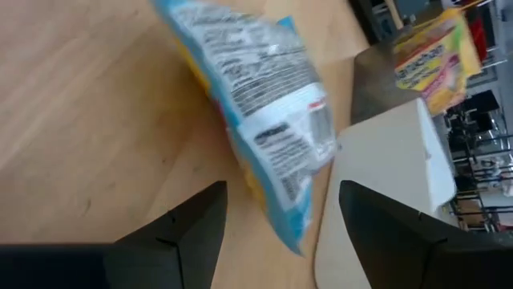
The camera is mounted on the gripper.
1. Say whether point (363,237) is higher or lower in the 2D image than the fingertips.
Lower.
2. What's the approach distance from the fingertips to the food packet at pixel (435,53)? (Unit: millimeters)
275 mm.
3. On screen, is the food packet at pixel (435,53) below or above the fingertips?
Above.
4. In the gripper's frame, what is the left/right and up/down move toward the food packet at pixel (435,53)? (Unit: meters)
0.230 m right / 0.051 m up.
